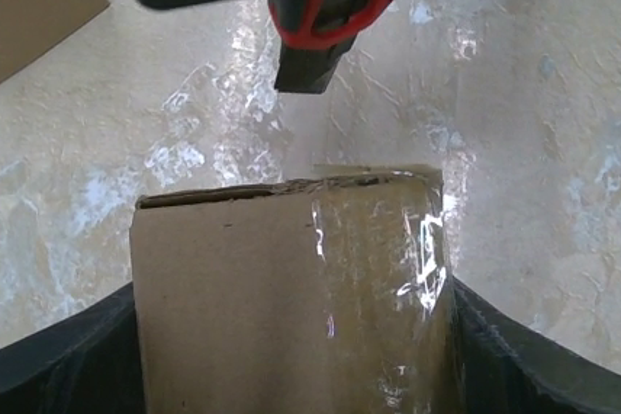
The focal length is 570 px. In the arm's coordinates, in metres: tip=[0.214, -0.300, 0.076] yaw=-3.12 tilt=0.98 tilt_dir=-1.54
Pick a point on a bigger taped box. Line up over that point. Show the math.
Bigger taped box: at (305, 403)
Going straight down, the gripper lands at: (304, 286)
Offset right in the image ≈ 0.003 m
Offset up in the image ≈ -0.020 m
Image right, in the arm's axes = (cos(yaw), sin(yaw)) = (cos(-3.12), sin(-3.12)) = (-1.000, -0.022)
Image up, in the arm's axes = (-sin(yaw), cos(yaw)) = (0.022, -1.000)
Move = offset right × image right + offset up × image up = 0.003 × (-1.000, -0.022) + (-0.020) × (0.022, -1.000) = (-0.003, 0.020) m
New position = tip + move = (0.214, -0.300) + (-0.003, 0.020) = (0.211, -0.280) m
Length of the move = √((-0.003)² + 0.020²) = 0.02022 m
Lined up before moving (within 0.02 m)? 0.02022 ≥ 0.02, so no
